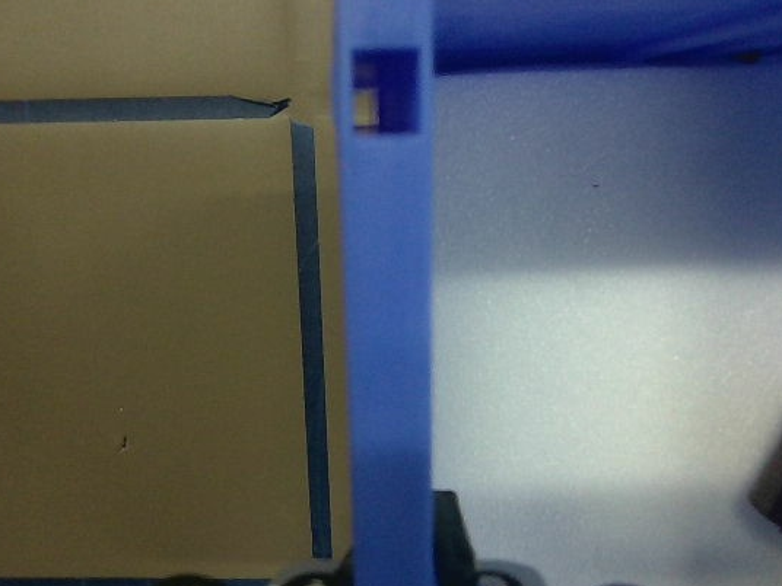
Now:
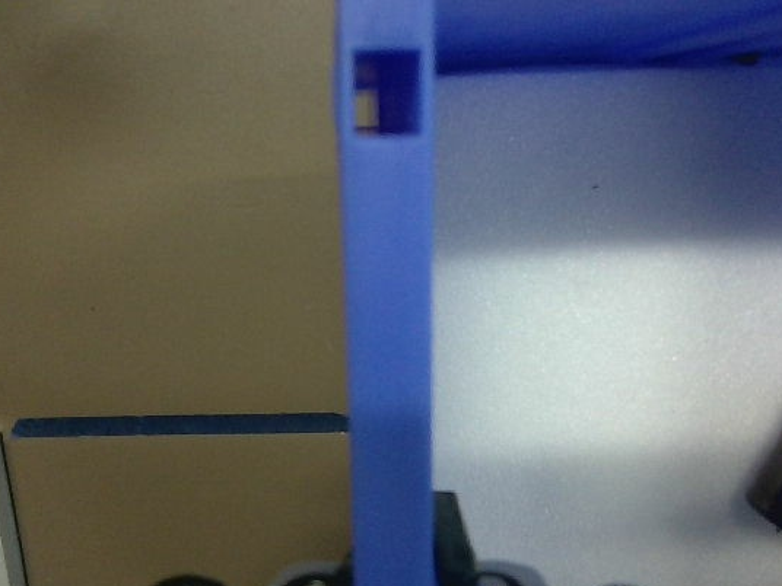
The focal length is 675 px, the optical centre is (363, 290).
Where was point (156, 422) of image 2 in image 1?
[40, 112]
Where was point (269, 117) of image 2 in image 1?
out of view
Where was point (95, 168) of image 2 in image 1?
out of view
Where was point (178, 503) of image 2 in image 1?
[66, 207]
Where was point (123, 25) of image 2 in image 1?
out of view
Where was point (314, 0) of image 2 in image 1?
out of view
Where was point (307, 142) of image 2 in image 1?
out of view
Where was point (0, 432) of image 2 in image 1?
out of view
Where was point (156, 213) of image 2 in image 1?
out of view
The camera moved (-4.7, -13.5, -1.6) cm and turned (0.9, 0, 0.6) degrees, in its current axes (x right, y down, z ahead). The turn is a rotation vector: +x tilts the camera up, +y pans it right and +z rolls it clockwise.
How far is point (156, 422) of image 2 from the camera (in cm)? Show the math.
Same point in image 1: (40, 112)
Lens distortion: small
With the camera's turn undone = (40, 112) rotated by (-0.9, 0, -0.6) degrees = (39, 127)
Shift in y = 127 − 422 = -295 px
Pixels from centre = 127 − 290 = -163 px
Depth = (focal length × move down − pixels from centre × move ahead) / shift = (675 × (-13.5) − (-163) × (-1.6)) / (-295) = (-9112.5 − 260.8) / (-295) = -9373.3 / (-295) = 31.8 cm
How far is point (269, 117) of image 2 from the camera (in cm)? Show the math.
Same point in image 1: out of view, so can't triangulate
Depth by eye ≈ 28.7 cm
